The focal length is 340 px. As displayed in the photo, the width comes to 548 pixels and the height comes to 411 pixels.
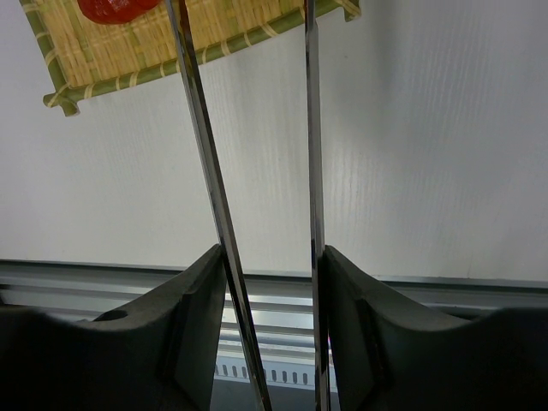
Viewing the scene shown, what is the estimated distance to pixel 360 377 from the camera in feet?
0.267

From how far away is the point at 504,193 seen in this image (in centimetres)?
23.0

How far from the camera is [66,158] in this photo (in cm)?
28.0

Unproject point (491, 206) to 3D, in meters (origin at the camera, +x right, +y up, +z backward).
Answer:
(0.152, 0.002, -0.237)

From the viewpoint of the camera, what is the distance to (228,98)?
0.233 meters

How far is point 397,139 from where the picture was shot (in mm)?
226

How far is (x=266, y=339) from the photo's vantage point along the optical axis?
1.108 feet

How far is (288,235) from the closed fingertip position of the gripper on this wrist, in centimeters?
12.8

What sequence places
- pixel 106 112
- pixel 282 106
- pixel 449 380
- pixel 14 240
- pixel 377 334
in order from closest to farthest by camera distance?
pixel 449 380 → pixel 377 334 → pixel 282 106 → pixel 106 112 → pixel 14 240

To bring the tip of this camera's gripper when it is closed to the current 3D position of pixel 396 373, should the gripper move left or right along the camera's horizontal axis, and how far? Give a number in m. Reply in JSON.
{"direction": "right", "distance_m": 0.023}

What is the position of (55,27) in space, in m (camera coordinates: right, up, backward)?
(-0.149, 0.121, -0.222)

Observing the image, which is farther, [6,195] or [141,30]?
[6,195]

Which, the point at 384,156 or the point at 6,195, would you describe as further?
the point at 6,195

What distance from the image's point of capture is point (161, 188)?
0.277m

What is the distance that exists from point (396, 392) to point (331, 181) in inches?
7.63

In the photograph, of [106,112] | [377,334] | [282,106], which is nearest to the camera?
[377,334]

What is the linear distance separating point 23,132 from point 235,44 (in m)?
0.201

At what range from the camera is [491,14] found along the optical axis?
0.186 m

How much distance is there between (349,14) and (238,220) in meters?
0.168

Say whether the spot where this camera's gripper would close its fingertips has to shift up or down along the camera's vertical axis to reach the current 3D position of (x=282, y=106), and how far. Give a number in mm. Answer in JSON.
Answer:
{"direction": "up", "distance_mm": 90}

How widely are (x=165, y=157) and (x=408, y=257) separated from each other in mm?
208

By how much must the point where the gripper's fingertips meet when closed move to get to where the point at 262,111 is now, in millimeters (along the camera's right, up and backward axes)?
(-9, 87, -84)

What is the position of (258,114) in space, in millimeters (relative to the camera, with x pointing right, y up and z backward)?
(-14, 66, -235)

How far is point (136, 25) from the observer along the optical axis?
0.216 meters

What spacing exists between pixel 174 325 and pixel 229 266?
6.3 centimetres

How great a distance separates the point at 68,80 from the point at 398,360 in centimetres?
26.3

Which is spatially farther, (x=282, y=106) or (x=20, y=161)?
(x=20, y=161)
